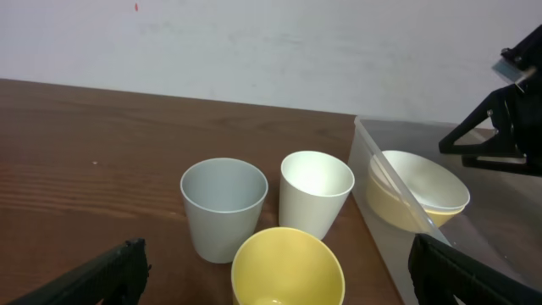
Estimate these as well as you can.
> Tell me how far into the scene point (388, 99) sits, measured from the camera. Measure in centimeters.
60.7 centimeters
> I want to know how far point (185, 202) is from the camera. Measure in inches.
9.1 inches
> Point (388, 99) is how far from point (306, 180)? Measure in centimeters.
38.6 centimeters
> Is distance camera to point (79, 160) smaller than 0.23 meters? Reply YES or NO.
NO
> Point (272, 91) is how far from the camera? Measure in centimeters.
58.7 centimeters
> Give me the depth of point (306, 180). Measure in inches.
12.8 inches
